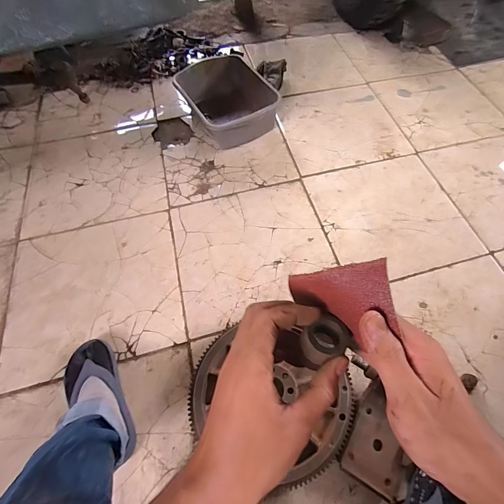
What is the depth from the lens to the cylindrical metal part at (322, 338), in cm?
23.3
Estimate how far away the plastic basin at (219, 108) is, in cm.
109.9
